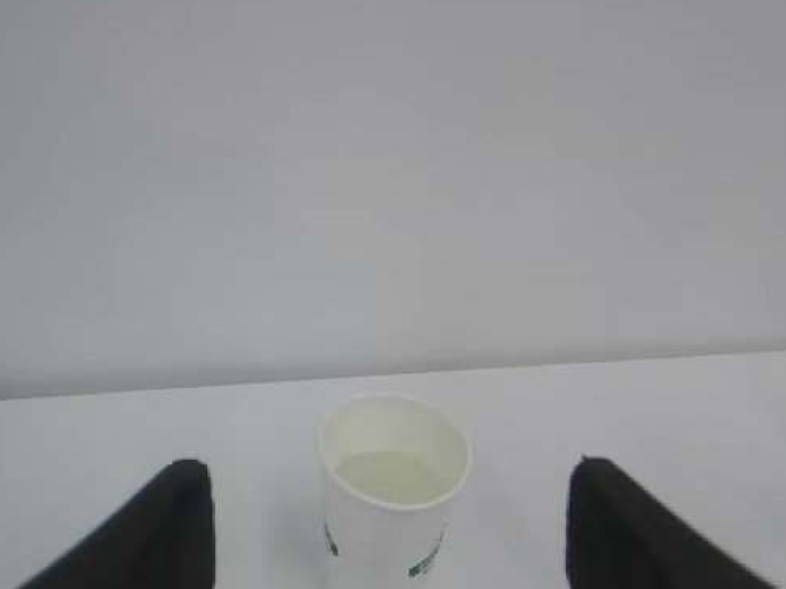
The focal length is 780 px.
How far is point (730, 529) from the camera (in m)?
0.55
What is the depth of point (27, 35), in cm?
48.2
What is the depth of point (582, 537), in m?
0.11
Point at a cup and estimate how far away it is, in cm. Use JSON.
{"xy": [396, 457], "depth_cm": 46.2}
